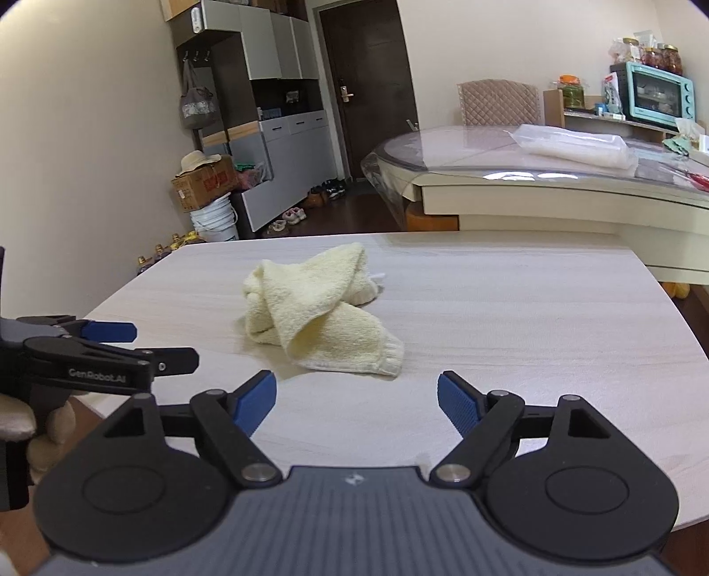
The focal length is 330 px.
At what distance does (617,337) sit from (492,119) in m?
1.616

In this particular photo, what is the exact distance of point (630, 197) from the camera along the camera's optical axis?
0.311 metres

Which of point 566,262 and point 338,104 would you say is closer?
point 566,262

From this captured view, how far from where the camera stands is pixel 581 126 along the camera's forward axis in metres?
1.257

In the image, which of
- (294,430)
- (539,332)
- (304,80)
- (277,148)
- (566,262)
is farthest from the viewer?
(304,80)

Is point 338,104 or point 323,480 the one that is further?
point 338,104

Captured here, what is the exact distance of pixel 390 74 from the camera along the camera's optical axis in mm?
2764

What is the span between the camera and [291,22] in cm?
227.2

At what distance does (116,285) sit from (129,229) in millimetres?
350

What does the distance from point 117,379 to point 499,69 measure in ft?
6.447

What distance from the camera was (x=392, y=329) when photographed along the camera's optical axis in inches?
11.17

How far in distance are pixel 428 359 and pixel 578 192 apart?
1.029 ft

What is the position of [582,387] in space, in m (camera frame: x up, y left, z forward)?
(-0.061, -0.159, 0.185)

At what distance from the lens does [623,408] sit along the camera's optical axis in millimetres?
159

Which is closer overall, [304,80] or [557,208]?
[557,208]

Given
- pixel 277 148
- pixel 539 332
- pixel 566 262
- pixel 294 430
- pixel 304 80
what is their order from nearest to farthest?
pixel 294 430
pixel 539 332
pixel 566 262
pixel 277 148
pixel 304 80

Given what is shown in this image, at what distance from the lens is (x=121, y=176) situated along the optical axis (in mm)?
1529

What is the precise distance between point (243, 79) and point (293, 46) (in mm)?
812

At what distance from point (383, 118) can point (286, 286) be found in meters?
3.392

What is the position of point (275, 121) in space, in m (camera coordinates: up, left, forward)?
(1.484, 0.668, 2.385)

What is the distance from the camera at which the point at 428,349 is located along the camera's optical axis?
25.4 cm

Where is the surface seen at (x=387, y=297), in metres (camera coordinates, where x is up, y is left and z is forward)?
(0.003, -0.031, 0.330)

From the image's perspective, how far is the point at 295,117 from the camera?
2.631 metres
